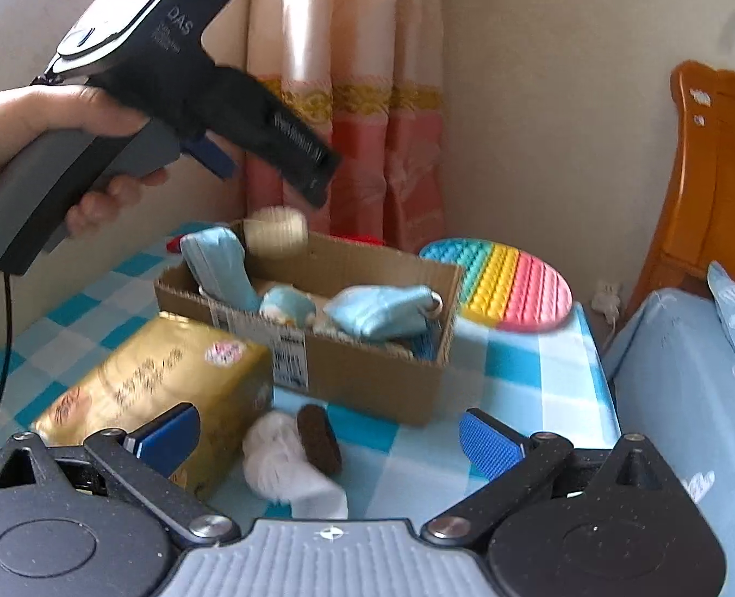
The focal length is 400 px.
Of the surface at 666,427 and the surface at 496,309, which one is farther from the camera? the surface at 666,427
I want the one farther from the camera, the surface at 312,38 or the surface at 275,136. the surface at 312,38
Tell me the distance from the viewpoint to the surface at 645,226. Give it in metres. approximately 0.963 m
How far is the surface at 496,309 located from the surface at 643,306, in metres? approximately 0.736 m
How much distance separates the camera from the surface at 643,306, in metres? approximately 0.866 m
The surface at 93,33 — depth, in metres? approximately 0.119 m
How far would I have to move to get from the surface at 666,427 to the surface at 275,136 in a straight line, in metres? approximately 0.837 m
